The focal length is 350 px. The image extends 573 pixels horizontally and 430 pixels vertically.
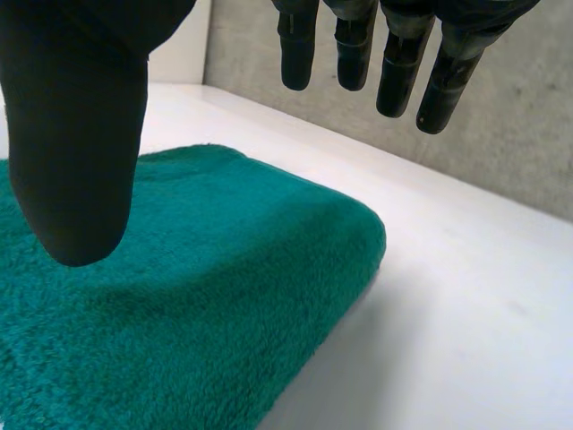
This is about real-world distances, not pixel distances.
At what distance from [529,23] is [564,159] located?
0.20 m

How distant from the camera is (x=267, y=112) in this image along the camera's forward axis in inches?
29.10

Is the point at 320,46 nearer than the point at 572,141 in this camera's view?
No

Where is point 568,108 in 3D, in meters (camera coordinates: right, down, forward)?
(0.393, -0.143, 0.483)

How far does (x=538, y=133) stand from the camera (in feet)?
1.66

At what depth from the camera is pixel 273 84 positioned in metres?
0.78

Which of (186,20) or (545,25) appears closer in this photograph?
(545,25)

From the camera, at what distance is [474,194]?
20.03 inches

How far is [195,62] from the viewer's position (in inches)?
33.04

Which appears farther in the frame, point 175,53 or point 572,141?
point 175,53

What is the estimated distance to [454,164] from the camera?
58.4 centimetres

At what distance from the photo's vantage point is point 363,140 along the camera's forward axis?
2.210ft

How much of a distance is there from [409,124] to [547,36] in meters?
0.22

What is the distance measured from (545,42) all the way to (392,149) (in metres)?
0.26

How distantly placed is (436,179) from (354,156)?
130mm

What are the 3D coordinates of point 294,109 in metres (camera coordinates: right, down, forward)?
(0.023, -0.220, 0.760)

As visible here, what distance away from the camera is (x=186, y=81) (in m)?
0.84
